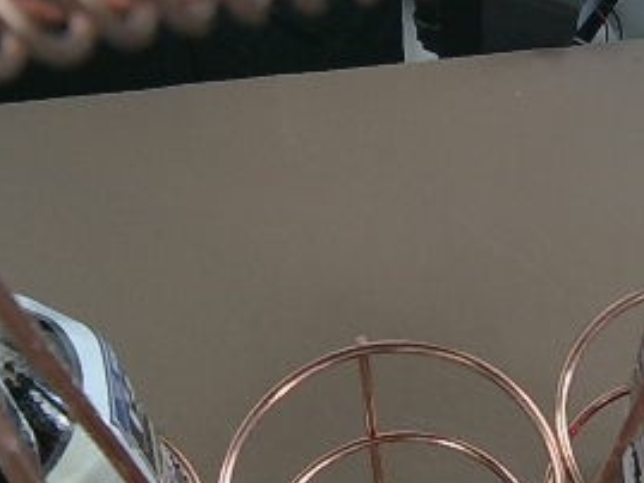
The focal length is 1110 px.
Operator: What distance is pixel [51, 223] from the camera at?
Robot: 47.5 cm
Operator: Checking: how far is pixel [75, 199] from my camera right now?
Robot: 48.1 cm
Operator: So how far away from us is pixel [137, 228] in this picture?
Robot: 47.0 cm
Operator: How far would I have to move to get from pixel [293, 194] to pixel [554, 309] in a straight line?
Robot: 12.1 cm
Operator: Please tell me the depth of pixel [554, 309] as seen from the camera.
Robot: 42.7 cm
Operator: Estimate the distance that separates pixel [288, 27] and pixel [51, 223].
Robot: 15.4 cm
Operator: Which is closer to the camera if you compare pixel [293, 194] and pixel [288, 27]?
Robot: Pixel [293, 194]
